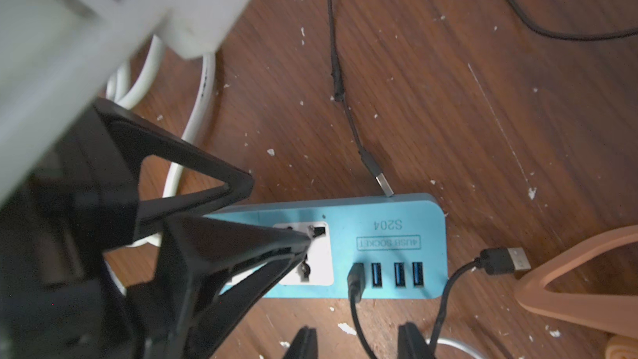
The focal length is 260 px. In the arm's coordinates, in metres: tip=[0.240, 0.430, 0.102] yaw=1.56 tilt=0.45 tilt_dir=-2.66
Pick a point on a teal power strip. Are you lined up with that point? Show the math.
Teal power strip: pixel (382, 232)
Where the gripper would land: (360, 295)
Offset right in the picture ≈ 0.009 m
Offset up in the picture ≈ 0.028 m
Picture right, in the arm's axes = (cos(yaw), sin(yaw)) = (cos(1.56), sin(1.56)) = (0.011, 1.000)
Picture up, in the arm's axes = (-sin(yaw), cos(yaw)) = (-1.000, 0.011)
Move = offset right × picture right + offset up × picture up = 0.009 × (0.011, 1.000) + 0.028 × (-1.000, 0.011) = (-0.028, 0.009) m
Target = tip + move = (0.240, 0.430) + (-0.028, 0.009) = (0.212, 0.439) m
Distance to move = √((-0.028)² + 0.009²) = 0.029 m
Lined up (within 0.02 m)? 0.029 ≥ 0.02, so no
